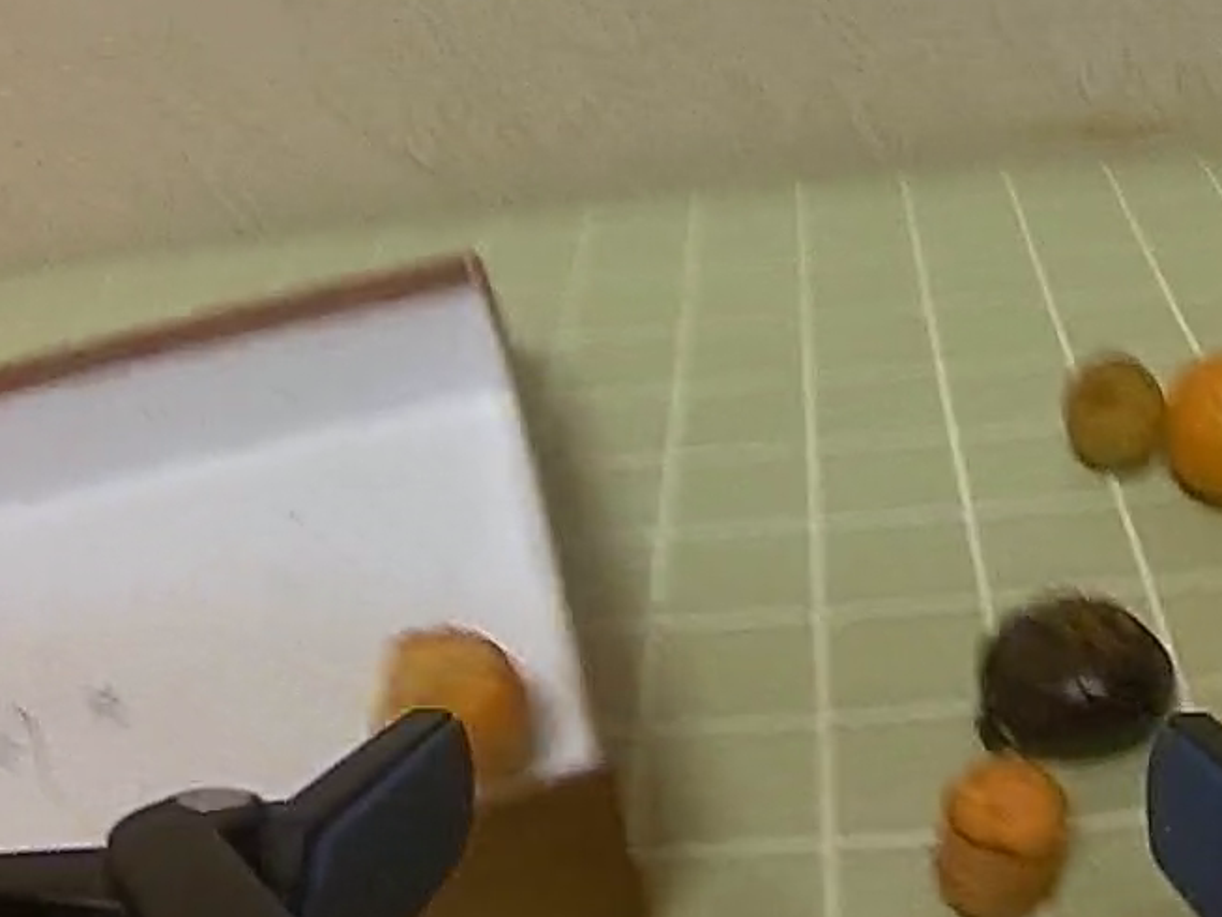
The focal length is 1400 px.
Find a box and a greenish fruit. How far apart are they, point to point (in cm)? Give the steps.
Box: at (66, 521), depth: about 36.0 cm
Greenish fruit: at (1114, 412), depth: about 34.1 cm
Offset in the image plane: about 29.1 cm
Depth offset = 36.0 - 34.1 = 1.9 cm
Distance = sqrt(offset in the image plane^2 + depth offset^2) = sqrt(29.1^2 + 1.9^2) = 29.2 cm
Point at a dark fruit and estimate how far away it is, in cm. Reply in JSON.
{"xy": [1076, 680], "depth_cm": 26.1}
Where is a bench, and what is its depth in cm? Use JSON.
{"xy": [820, 508], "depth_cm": 35.0}
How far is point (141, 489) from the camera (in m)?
0.370
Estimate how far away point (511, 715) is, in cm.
25.9
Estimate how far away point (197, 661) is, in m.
0.307
